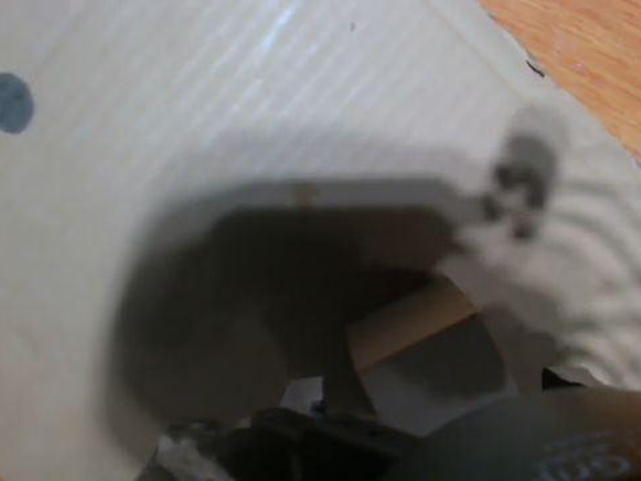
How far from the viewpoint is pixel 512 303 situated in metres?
0.269

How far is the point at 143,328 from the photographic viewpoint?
0.262m

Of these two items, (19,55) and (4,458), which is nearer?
(19,55)

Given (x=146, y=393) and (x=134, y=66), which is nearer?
(x=134, y=66)

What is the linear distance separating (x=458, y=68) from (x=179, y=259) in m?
0.141

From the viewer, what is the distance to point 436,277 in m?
0.265

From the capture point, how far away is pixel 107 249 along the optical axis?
0.835ft

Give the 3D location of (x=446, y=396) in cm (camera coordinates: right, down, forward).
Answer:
(4.5, 5.6, 21.5)

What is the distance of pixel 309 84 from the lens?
24.7 cm

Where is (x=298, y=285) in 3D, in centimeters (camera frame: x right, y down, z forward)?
(-1.0, 1.9, 26.2)

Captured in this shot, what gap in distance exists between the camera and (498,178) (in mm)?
258

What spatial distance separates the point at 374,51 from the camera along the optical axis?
0.246 meters

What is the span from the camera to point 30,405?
0.265 meters

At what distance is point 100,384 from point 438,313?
0.149 meters

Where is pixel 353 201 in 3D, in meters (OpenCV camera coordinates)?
(0.014, -0.017, 0.257)

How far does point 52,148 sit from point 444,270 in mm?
171

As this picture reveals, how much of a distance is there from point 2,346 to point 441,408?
185mm

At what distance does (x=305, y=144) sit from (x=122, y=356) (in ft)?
0.396

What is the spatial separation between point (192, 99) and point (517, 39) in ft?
0.445

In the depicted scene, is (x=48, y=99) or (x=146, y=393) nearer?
(x=48, y=99)

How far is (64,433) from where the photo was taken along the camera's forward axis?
0.269 metres
